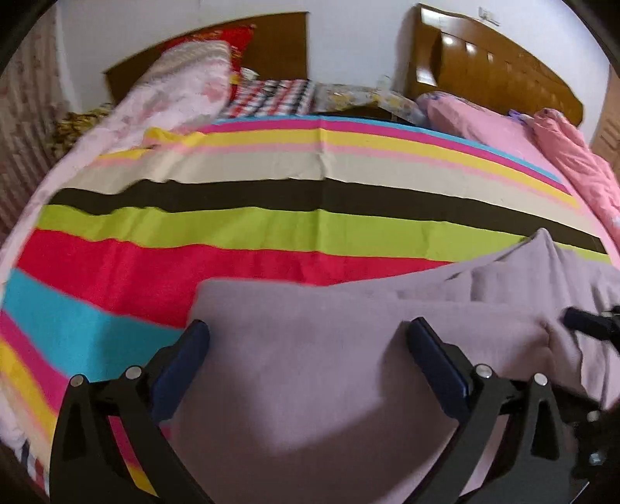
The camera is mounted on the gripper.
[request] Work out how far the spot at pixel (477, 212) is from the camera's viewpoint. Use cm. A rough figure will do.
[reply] 20 centimeters
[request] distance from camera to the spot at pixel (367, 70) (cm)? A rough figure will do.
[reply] 109 centimeters
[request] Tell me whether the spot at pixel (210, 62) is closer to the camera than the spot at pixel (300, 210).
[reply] no
